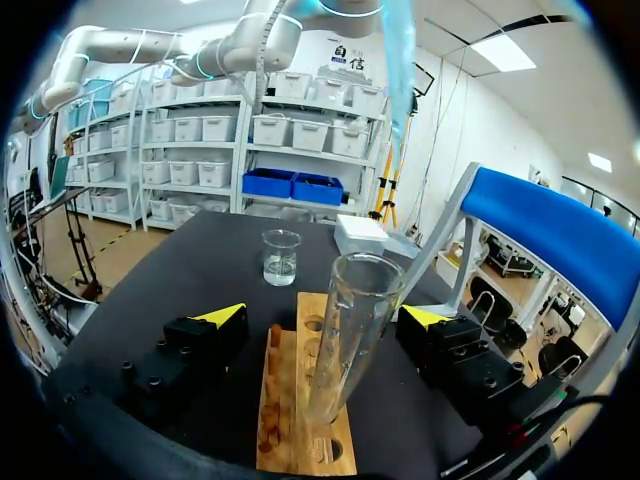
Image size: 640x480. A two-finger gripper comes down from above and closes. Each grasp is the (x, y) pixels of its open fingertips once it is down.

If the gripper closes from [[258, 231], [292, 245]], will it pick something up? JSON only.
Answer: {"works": false, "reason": "finger_hits_object"}

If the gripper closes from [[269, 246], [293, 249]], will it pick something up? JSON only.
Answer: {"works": false, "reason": "too_narrow"}

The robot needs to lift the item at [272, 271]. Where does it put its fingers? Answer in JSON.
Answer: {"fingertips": [[255, 249], [305, 254]]}

